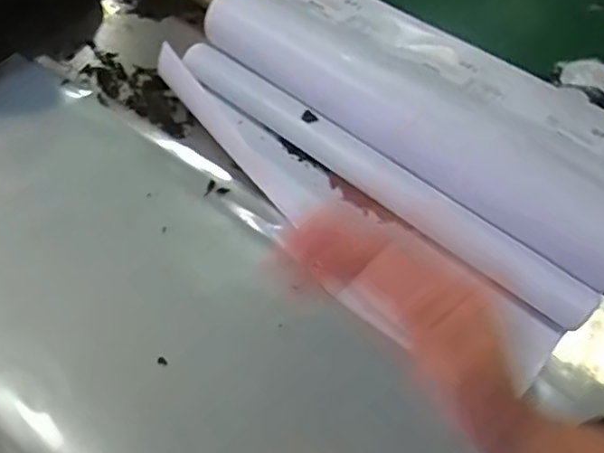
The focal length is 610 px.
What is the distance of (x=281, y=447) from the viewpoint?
1.658ft

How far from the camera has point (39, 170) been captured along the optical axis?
607 mm

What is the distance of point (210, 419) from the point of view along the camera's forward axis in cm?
48.7

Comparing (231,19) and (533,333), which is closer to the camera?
(533,333)

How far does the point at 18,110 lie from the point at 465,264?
498 millimetres

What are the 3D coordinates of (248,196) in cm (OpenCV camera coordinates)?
(-5.8, -2.8, 61.7)

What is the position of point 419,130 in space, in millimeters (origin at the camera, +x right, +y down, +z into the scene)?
(107, -89, 616)

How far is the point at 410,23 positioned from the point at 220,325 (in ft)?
1.53

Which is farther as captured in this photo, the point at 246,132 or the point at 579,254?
the point at 246,132

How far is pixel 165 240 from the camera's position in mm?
576

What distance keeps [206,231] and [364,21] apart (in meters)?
0.34

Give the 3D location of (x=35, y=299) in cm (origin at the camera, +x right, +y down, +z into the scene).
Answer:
(-24.4, 6.7, 51.9)

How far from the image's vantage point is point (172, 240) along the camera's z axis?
57.7cm

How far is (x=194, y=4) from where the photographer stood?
789 millimetres

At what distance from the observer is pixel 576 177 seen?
59.3 cm

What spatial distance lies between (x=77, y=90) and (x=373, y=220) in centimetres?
35.8

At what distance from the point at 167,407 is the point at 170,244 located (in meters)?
0.16

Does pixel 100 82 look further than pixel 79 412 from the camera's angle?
Yes

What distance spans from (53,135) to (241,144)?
206 mm

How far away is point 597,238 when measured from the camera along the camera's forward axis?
1.908 feet

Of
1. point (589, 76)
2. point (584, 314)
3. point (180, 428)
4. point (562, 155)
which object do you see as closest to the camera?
point (180, 428)

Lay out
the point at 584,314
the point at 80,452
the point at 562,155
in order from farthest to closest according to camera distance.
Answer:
1. the point at 562,155
2. the point at 584,314
3. the point at 80,452

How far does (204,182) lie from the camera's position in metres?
0.62
